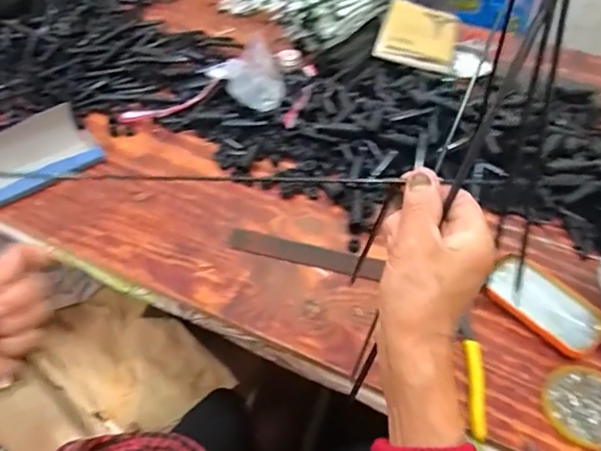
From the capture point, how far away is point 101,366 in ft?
3.08

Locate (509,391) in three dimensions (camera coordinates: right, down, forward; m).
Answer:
(0.220, 0.175, 0.519)

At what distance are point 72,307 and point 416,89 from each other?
82.2 cm

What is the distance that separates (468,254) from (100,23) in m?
0.99

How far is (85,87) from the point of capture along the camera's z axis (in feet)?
2.91

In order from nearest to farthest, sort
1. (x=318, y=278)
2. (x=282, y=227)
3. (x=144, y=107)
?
(x=318, y=278)
(x=282, y=227)
(x=144, y=107)

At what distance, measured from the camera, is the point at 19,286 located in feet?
1.29

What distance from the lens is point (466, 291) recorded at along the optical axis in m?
0.30

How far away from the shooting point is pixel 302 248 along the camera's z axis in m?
0.65

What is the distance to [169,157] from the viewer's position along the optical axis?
0.79 metres

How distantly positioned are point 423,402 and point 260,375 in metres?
1.00

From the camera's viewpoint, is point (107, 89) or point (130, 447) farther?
point (107, 89)

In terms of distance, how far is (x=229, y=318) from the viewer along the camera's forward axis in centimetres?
58.5

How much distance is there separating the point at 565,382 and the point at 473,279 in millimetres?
303

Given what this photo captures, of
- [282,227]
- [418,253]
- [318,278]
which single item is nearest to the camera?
[418,253]

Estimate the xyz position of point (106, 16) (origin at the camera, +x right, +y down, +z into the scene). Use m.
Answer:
(-0.403, -0.432, 1.098)

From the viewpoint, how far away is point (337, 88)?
2.879 ft

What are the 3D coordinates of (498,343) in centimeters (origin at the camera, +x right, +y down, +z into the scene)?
(22.3, 13.3, 55.9)

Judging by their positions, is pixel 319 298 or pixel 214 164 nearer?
pixel 319 298

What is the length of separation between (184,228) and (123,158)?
0.631 ft

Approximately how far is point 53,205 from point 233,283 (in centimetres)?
29.8

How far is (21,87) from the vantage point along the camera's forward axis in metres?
0.90

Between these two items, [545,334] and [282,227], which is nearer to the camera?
[545,334]
